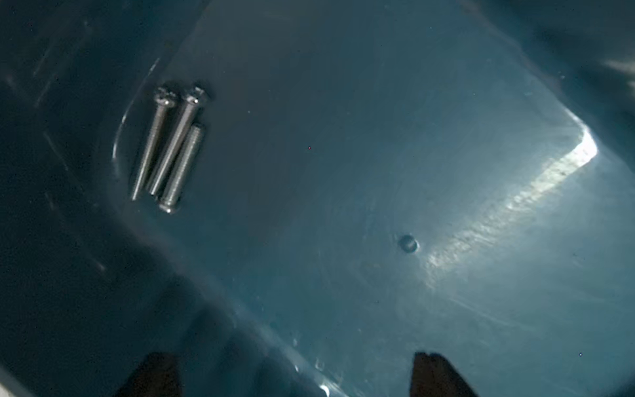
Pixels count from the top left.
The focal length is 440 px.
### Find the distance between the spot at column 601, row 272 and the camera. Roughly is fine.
15 cm.

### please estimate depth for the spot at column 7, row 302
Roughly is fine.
12 cm.

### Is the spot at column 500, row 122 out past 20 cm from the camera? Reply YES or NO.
NO.

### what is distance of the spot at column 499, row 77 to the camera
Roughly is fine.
13 cm.

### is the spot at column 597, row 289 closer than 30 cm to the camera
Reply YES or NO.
YES.

